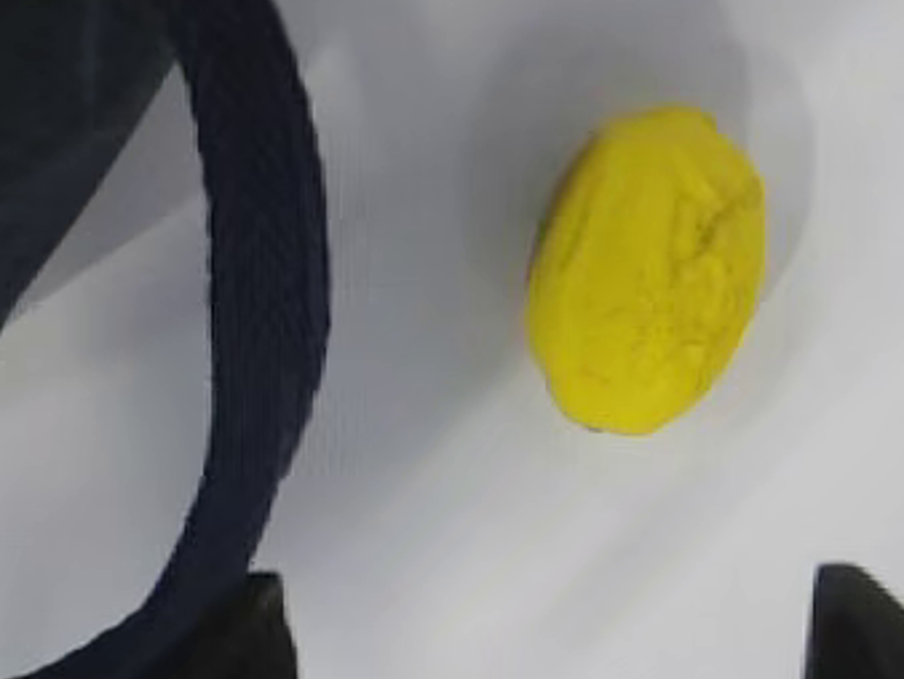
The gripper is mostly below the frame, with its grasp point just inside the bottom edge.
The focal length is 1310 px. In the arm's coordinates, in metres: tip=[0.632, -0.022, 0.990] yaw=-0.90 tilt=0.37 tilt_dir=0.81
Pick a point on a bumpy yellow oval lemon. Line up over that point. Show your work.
Bumpy yellow oval lemon: pixel (648, 308)
Spot straight below the gripper: (568, 442)
Offset right in the image ≈ 0.018 m
Offset up in the image ≈ 0.033 m
Image right, in the arm's axes = (cos(yaw), sin(yaw)) = (cos(-0.90), sin(-0.90)) = (0.622, -0.783)
Image up, in the arm's axes = (-sin(yaw), cos(yaw)) = (0.783, 0.622)
Move = offset right × image right + offset up × image up = 0.018 × (0.622, -0.783) + 0.033 × (0.783, 0.622) = (0.037, 0.006) m
Goal = tip + move = (0.632, -0.022) + (0.037, 0.006) = (0.669, -0.016) m
Length of the move = √(0.037² + 0.006²) = 0.037 m
Lined up to begin with (within 0.02 m)? 0.037 ≥ 0.02, so no
